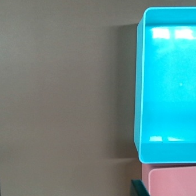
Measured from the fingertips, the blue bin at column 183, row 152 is 43.7 centimeters away.
